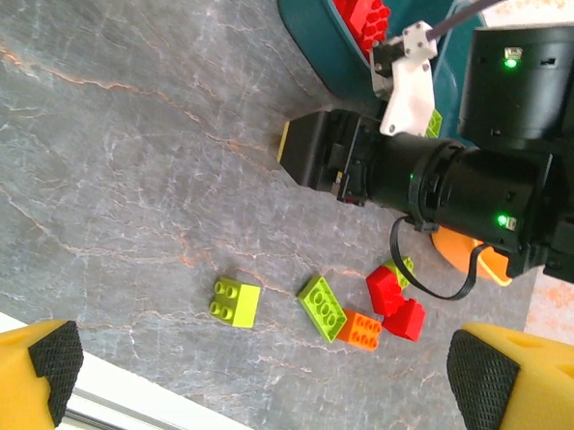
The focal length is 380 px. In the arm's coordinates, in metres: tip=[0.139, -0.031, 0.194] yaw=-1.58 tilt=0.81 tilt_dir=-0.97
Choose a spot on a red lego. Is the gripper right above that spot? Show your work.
Red lego: at (405, 324)
Going straight down, the gripper lands at: (73, 249)
Error right in the picture ≈ 0.341 m
Error up in the picture ≈ -0.121 m
Picture right, in the arm's axes = (cos(yaw), sin(yaw)) = (cos(-1.58), sin(-1.58)) = (-0.009, -1.000)
Picture up, in the arm's axes = (-sin(yaw), cos(yaw)) = (1.000, -0.009)
Move = error right × picture right + error up × picture up = 0.341 × (-0.009, -1.000) + (-0.121) × (1.000, -0.009) = (-0.124, -0.340) m
New position = tip + move = (0.139, -0.031) + (-0.124, -0.340) = (0.015, -0.371) m
Length of the move = √((-0.124)² + (-0.340)²) = 0.362 m
Lined up (within 0.02 m)? 0.362 ≥ 0.02, so no
